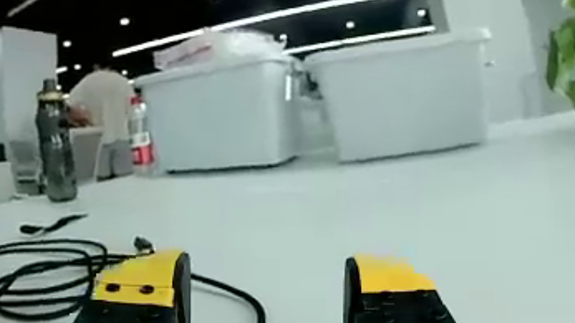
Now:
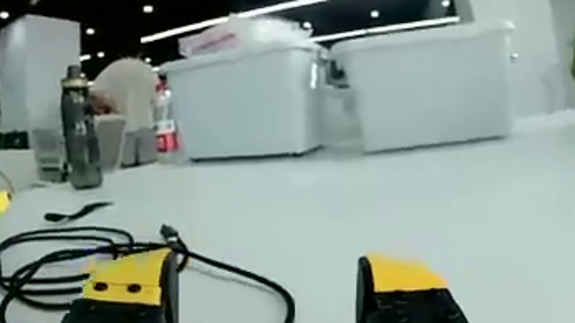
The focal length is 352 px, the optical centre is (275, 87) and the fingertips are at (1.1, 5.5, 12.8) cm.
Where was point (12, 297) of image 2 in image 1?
out of view
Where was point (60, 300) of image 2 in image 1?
[36, 311]
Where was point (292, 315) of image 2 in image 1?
out of view
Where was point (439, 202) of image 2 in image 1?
[415, 210]
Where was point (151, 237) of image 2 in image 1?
[125, 249]
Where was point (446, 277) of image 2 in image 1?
[432, 278]
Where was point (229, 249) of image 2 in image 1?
[203, 259]
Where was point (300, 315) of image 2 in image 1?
out of view
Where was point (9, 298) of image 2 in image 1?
out of view
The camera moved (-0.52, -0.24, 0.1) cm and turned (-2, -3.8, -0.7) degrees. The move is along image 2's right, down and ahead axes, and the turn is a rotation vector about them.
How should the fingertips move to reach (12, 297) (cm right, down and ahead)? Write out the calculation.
Same point in image 1: out of view, so can't triangulate
Depth by eye ≈ 14.7 cm
Right of the camera ≈ -17.0 cm
Down from the camera ≈ 13.5 cm
From the fingertips = (right, down, depth) − fingertips = (-17.0, 13.5, 14.7) − (1.1, 5.5, 12.8) = (-18.1, 8.0, 1.9) cm
Between the fingers? no
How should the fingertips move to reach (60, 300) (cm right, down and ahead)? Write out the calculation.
Same point in image 1: (36, 311)
Lens distortion: too large to triangulate
Depth by eye ≈ 17.4 cm
Right of the camera ≈ -14.8 cm
Down from the camera ≈ 14.6 cm
From the fingertips = (right, down, depth) − fingertips = (-14.8, 14.6, 17.4) − (1.1, 5.5, 12.8) = (-15.9, 9.1, 4.6) cm
Between the fingers? no
